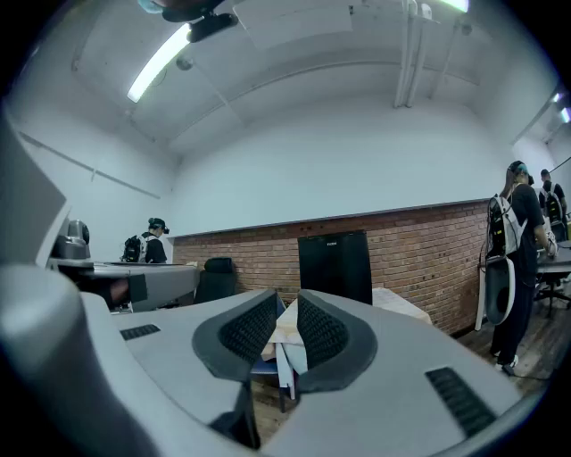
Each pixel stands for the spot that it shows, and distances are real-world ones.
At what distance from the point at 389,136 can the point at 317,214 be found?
3.959 ft

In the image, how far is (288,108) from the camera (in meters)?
1.631

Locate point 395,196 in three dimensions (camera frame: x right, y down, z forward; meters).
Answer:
(0.967, -0.243, 0.994)

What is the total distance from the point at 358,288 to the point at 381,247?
2.028 ft

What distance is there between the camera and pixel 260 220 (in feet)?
4.511

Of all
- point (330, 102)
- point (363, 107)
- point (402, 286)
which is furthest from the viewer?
point (330, 102)

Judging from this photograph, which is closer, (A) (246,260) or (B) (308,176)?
(B) (308,176)

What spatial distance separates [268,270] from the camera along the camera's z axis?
1.366 m

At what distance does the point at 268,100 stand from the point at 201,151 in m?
1.536

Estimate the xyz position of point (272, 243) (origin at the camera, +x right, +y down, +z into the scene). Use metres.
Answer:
(-0.145, 0.201, 1.418)

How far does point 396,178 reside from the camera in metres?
1.013

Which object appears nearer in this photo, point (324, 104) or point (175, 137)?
point (324, 104)

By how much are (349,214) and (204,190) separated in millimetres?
1934

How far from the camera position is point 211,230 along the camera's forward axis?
5.174 ft

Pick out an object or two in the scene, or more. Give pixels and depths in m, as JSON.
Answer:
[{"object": "dark box", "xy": [335, 266], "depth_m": 0.737}]

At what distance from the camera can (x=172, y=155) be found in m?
2.201

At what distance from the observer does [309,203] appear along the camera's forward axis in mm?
1241

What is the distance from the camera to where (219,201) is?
1.638 m
